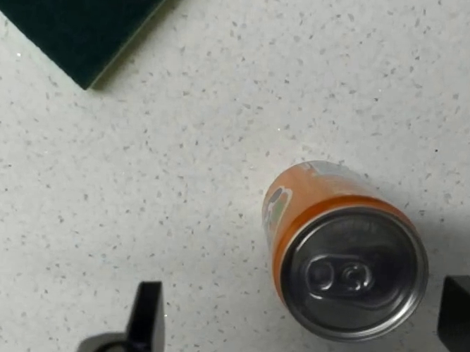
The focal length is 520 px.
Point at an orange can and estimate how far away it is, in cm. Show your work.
Pixel: (343, 240)
Edges: (289, 310), (383, 199)
Size in the image = sqrt((383 - 289)^2 + (310 - 199)^2) = 145 px
True size: about 5.3 cm
Depth = focal length * true size / size in the image = 520 * 5.3 / 145 = 19.0 cm
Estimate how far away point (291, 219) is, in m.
0.196
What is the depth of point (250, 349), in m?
0.317
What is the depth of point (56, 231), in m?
0.301
